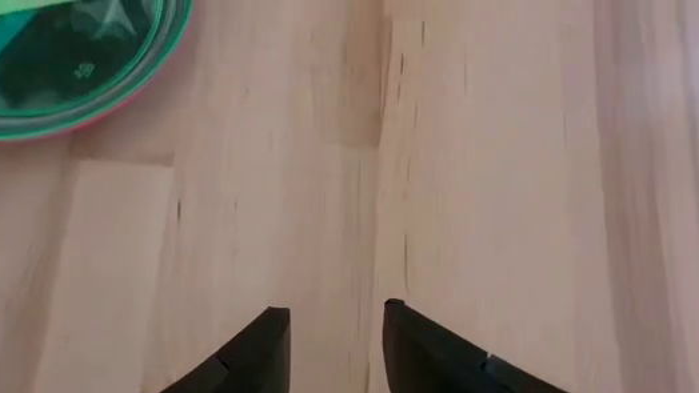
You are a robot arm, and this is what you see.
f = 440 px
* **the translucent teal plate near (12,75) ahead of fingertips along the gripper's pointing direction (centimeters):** 10.6
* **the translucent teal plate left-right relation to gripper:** left
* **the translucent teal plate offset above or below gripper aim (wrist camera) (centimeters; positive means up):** 5.8
